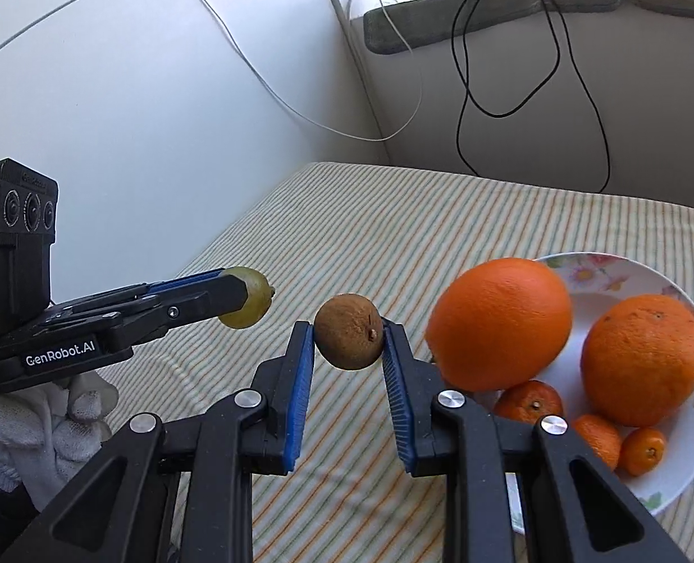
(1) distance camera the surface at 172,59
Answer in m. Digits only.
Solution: 0.328
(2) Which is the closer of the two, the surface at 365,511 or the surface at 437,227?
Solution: surface at 365,511
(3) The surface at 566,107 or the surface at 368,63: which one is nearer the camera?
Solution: surface at 566,107
